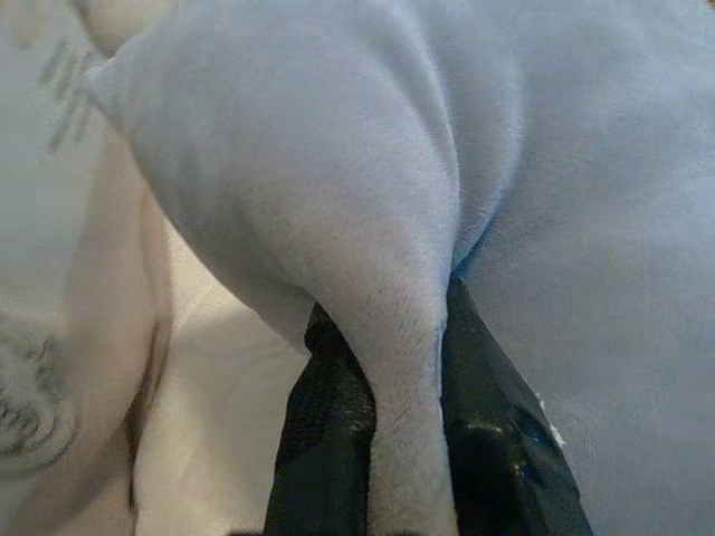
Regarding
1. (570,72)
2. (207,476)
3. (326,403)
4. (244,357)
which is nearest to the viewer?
(326,403)

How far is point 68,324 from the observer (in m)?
0.337

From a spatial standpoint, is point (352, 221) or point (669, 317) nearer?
point (352, 221)

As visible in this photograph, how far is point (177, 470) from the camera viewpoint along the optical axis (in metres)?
0.300

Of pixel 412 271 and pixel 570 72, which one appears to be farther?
pixel 570 72

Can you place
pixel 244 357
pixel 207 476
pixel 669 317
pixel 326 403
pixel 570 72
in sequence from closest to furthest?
pixel 326 403 < pixel 669 317 < pixel 570 72 < pixel 207 476 < pixel 244 357

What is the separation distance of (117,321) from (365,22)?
369mm

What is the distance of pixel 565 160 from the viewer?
0.348 feet

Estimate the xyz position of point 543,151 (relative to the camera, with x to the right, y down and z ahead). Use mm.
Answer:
(43, -28, 106)

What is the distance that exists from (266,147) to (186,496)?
0.275 metres

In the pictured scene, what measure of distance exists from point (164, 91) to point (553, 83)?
108 mm

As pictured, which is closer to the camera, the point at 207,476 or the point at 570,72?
the point at 570,72

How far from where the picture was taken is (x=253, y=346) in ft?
1.228

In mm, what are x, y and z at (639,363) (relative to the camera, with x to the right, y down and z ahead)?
(55, 18, 90)

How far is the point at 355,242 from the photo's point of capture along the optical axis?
69mm

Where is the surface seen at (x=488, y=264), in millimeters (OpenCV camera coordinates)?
(29, -1, 103)

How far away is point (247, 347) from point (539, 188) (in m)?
0.312

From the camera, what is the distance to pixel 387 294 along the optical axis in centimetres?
6.5

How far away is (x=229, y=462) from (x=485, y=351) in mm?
282

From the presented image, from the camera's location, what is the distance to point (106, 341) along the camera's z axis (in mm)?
362

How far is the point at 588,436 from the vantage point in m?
0.085

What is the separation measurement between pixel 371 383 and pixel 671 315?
0.068 m

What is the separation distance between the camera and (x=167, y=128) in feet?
0.422
